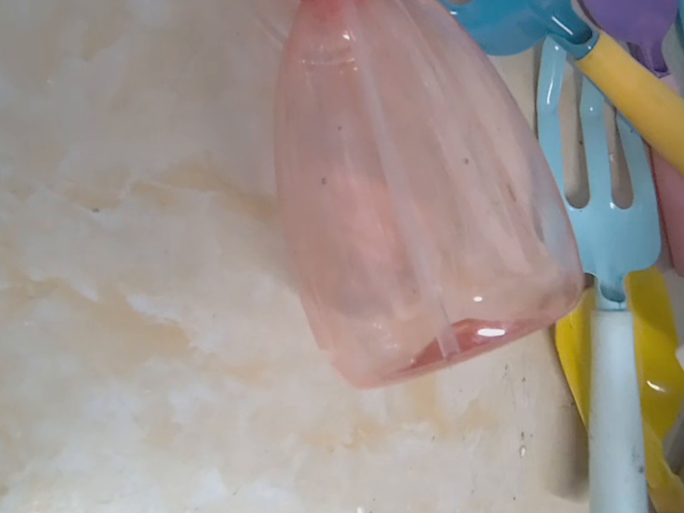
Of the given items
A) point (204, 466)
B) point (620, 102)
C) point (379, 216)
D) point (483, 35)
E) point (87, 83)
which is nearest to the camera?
point (379, 216)

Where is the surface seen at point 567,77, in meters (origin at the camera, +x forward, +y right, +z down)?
(0.255, 0.108, -0.079)

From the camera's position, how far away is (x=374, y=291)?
147 millimetres

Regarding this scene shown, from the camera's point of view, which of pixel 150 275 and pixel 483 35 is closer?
pixel 150 275

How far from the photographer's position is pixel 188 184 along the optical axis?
0.19 m

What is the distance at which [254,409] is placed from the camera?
0.679 feet

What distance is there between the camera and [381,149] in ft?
0.47

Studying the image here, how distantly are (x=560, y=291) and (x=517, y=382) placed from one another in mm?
105

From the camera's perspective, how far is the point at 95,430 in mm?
187

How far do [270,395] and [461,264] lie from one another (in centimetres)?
9.6

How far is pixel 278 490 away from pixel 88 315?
8.8cm

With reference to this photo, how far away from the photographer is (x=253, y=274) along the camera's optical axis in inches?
7.99

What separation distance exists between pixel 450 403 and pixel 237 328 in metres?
0.10

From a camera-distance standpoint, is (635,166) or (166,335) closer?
(166,335)

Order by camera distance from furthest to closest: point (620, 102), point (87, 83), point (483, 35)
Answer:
1. point (620, 102)
2. point (483, 35)
3. point (87, 83)

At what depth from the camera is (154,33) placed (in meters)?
0.18

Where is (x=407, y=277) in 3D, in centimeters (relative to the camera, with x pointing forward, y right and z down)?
(14.4, 1.7, 0.5)

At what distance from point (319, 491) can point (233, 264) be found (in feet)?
0.28

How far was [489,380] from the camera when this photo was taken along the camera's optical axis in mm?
249

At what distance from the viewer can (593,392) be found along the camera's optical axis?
0.833 ft

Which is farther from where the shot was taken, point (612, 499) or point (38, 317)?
point (612, 499)

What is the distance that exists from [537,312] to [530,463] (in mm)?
132

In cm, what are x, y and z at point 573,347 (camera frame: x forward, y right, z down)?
(26.3, 11.1, 4.0)
